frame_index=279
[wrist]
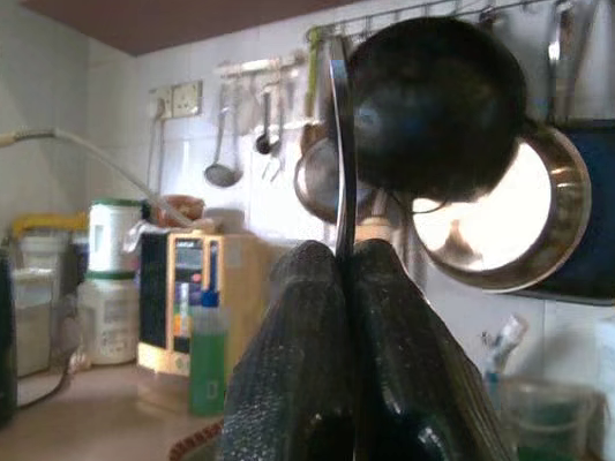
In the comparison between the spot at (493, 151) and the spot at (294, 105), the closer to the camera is the spot at (493, 151).
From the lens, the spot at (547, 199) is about 64.7 cm away.
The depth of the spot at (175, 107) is 110.7 cm.
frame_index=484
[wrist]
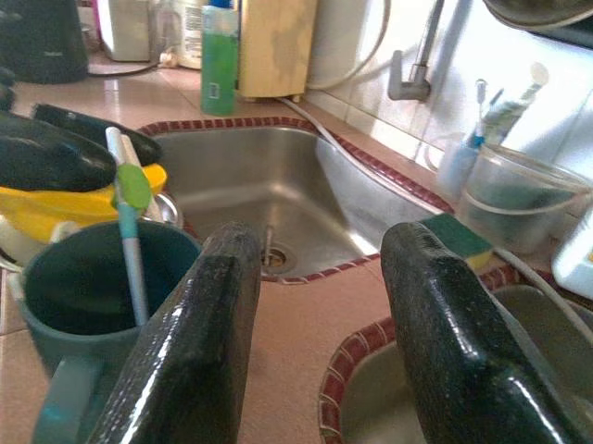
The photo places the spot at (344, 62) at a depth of 72.4 cm.
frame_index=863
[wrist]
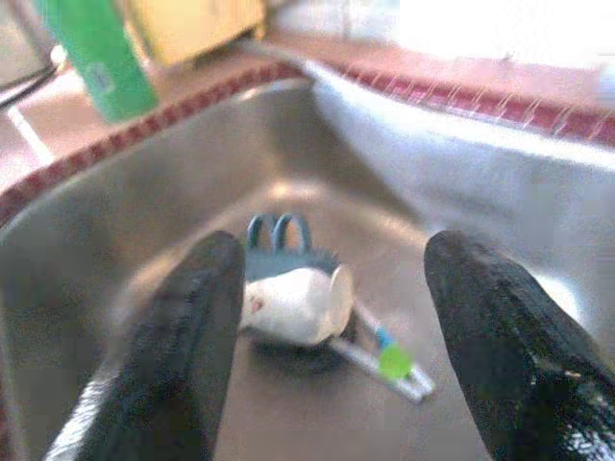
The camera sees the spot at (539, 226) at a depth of 26.9 cm.
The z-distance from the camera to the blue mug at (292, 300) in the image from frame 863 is 28.4 cm.
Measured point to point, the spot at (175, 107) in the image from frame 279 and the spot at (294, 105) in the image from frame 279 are 32.9 cm apart.
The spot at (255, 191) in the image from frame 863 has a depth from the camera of 46.8 cm.
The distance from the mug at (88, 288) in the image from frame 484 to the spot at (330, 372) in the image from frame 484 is 16.3 cm.
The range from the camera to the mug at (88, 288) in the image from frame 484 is 20.5 cm.
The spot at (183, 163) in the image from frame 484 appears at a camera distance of 64.0 cm.
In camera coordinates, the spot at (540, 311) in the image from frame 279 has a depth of 73.6 cm.
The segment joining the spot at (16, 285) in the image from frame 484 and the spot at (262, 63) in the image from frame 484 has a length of 63.3 cm.
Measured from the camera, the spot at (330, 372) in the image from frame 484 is 25.7 cm away.
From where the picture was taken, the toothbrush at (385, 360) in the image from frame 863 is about 30.5 cm away.
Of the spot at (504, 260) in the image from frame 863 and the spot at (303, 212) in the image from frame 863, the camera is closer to the spot at (504, 260) in the image from frame 863.
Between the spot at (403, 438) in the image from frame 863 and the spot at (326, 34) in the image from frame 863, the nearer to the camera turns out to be the spot at (403, 438) in the image from frame 863.
